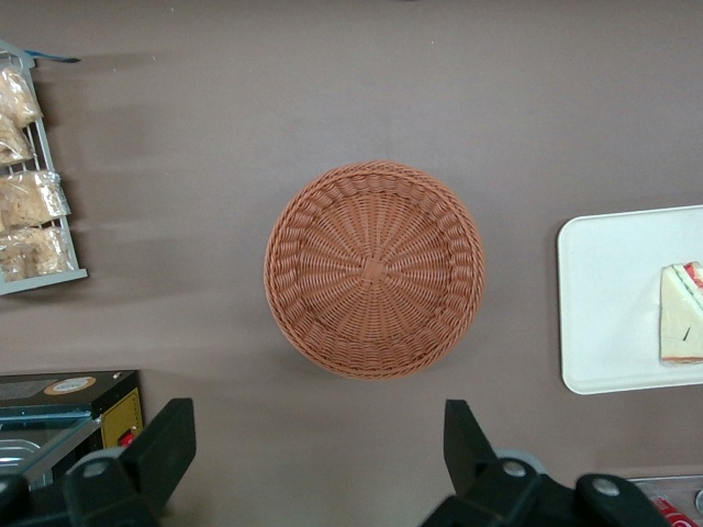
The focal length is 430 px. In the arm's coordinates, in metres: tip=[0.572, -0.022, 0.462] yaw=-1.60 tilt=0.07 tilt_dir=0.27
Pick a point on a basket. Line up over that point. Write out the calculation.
Basket: at (374, 269)
Spot straight below the gripper: (351, 275)
Offset right in the image ≈ 0.032 m
Offset up in the image ≈ 0.009 m
Image right, in the arm's axes = (cos(yaw), sin(yaw)) = (cos(-1.60), sin(-1.60)) = (-0.029, -1.000)
Image up, in the arm's axes = (-sin(yaw), cos(yaw)) = (1.000, -0.029)
Move = offset right · image right + offset up · image up = 0.032 · (-0.029, -1.000) + 0.009 · (1.000, -0.029) = (0.008, -0.032) m
Target = tip + move = (0.572, -0.022) + (0.008, -0.032) = (0.580, -0.054) m
Distance to move = √(0.008² + (-0.032)²) = 0.033 m
Lined up before moving (within 0.02 m)? 0.033 ≥ 0.02, so no
